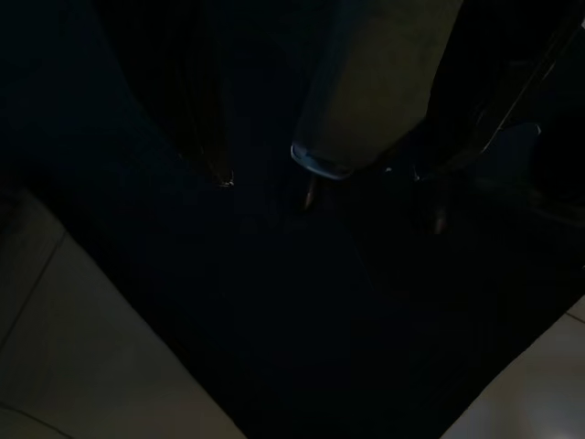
lens-to-point at (523, 79) distance = 3 inches
lens-to-point at (203, 117) distance = 3 inches
lens-to-point at (288, 202) distance = 26 inches
lens-to-point at (59, 233) distance = 26 inches
lens-to-point at (218, 94) distance = 3 inches
lens-to-point at (442, 225) distance = 25 inches
